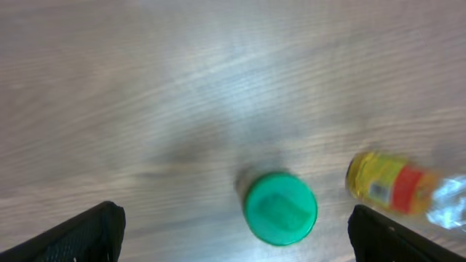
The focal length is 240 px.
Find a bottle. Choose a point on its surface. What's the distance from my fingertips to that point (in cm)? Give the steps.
Where the fingertips would meet: pixel (231, 214), depth ≈ 9.5 cm
Bottle: pixel (405, 188), depth ≈ 22.0 cm
Forward = object depth − fingertip depth = 22.0 − 9.5 = 12.5 cm
Right of the fingertips ≈ 16.2 cm
Down from the fingertips ≈ 2.0 cm
Total distance = √(forward² + right² + down²) = √(12.5² + 16.2² + 2.0²) = 20.6 cm
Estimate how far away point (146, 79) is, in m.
0.286
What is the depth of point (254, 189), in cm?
21.6
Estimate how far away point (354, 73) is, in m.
0.303
